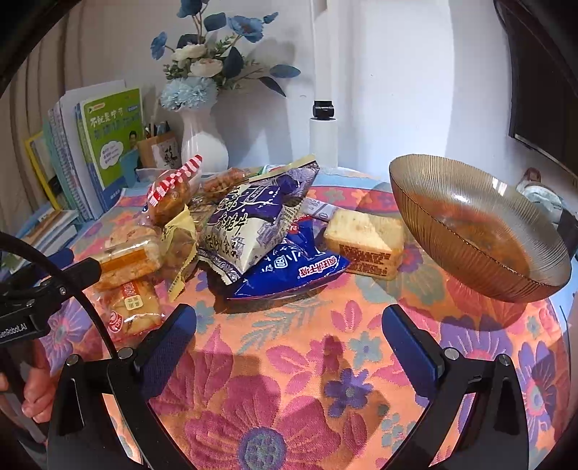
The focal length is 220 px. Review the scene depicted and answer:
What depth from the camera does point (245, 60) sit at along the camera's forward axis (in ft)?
0.957

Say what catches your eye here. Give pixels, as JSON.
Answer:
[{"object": "bowl", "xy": [481, 231]}]

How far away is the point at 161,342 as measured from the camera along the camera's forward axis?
0.070 m

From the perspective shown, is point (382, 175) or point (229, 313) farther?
point (382, 175)

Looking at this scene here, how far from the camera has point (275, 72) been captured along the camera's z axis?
30.0 centimetres

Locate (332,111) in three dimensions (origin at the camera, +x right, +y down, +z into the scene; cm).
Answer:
(7.0, -20.3, 30.1)

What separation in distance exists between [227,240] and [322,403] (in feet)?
0.415

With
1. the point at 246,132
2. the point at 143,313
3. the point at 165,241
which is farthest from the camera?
the point at 246,132

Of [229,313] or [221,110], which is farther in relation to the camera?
[221,110]

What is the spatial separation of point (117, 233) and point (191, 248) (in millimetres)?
138

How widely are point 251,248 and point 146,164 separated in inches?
16.21

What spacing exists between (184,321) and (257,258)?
0.206 ft

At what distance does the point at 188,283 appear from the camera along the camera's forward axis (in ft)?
0.664

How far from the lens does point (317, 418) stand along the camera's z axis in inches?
4.17

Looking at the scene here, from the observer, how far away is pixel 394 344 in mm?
89

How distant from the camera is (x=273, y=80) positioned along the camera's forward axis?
32.6 centimetres

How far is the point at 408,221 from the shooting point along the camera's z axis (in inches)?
7.01

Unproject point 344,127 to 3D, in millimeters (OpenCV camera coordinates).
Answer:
(106, -213, 367)
